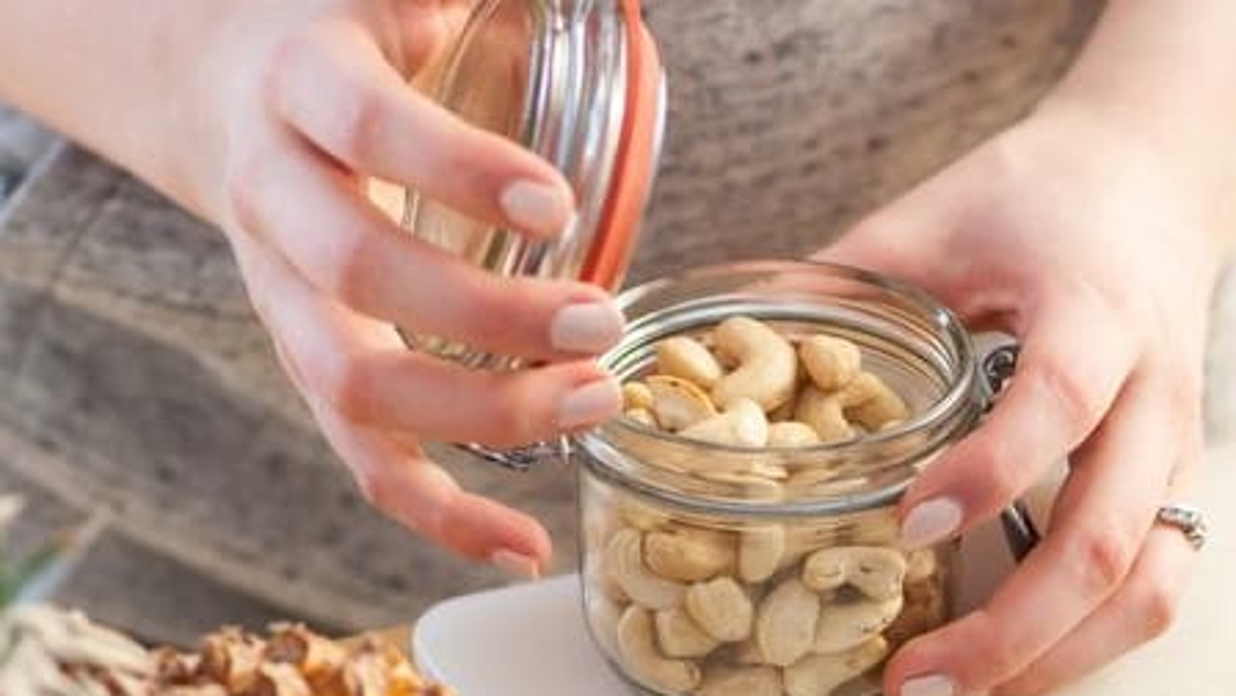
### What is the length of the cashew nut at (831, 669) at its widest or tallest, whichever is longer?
Roughly 2.4 centimeters.

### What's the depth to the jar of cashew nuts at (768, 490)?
Roughly 80.5 centimeters.

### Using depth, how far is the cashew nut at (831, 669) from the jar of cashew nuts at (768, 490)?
Roughly 4.8 centimeters.

